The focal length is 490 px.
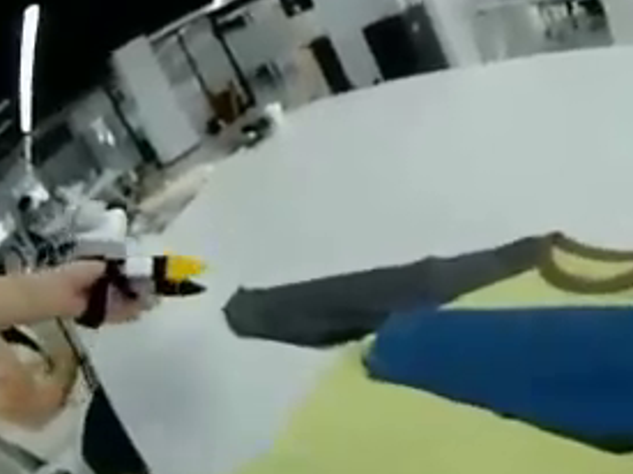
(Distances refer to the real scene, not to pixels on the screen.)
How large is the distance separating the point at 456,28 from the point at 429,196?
247.0cm

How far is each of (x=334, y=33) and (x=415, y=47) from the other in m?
0.921

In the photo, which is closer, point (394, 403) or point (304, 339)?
point (394, 403)

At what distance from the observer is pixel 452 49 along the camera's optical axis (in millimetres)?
2752

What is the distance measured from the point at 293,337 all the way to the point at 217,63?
6.123 meters

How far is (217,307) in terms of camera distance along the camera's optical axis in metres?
0.751

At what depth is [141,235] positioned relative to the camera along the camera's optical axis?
1.488m

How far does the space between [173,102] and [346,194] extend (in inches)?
232.74

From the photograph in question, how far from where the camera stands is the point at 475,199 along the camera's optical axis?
618mm

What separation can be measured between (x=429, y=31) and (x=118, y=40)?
14.749 ft

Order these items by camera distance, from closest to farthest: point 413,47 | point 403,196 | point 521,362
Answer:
1. point 521,362
2. point 403,196
3. point 413,47

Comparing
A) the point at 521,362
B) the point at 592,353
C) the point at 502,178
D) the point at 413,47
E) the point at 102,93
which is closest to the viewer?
the point at 592,353

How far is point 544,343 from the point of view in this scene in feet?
1.158

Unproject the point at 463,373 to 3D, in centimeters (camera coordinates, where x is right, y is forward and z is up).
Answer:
(11.8, 37.6, -11.3)

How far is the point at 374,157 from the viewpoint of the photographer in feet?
3.130

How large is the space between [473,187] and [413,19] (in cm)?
235.7

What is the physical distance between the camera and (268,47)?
5751 mm

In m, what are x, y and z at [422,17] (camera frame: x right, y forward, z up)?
(0.563, 2.677, 1.329)

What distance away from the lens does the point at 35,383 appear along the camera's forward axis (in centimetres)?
113.0

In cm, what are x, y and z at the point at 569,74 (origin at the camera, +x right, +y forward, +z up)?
(49.7, 86.5, 34.8)

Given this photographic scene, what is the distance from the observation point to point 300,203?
0.943 meters

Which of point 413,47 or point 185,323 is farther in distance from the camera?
point 413,47

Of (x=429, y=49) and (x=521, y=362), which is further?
(x=429, y=49)
